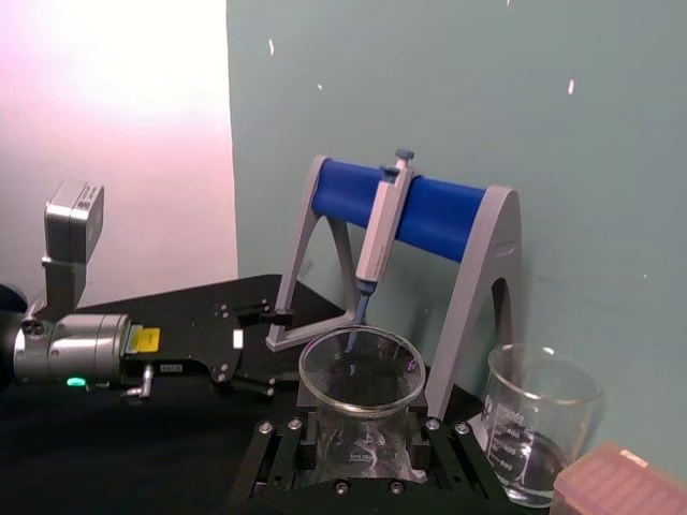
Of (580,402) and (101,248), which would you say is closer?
(580,402)

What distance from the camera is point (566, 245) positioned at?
1.321ft

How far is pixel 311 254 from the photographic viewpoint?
31.79 inches

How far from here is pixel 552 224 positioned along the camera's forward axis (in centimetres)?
41.2

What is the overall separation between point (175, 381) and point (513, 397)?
15.24 inches

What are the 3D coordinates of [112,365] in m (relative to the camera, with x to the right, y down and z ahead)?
(-0.183, 0.086, 0.335)

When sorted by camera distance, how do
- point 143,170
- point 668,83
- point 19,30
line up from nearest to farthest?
1. point 668,83
2. point 19,30
3. point 143,170

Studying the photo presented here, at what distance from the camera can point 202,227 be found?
1078 mm

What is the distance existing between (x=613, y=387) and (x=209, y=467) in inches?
15.07

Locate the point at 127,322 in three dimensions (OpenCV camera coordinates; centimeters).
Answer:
(-18.3, 5.5, 36.0)

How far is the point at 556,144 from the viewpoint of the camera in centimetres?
39.6

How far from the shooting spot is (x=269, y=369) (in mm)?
557

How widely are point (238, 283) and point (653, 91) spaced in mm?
692

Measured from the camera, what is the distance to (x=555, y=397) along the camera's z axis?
15.58 inches

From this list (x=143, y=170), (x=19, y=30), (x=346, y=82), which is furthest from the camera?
(x=143, y=170)

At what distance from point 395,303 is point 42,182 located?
78.2cm

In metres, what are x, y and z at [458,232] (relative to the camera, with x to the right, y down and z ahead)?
(0.107, -0.023, 0.382)

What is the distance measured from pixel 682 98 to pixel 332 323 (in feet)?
1.628

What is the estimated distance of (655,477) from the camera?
1.126ft

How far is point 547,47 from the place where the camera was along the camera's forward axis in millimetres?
389

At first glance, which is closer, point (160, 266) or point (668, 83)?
point (668, 83)

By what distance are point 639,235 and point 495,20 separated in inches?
9.97
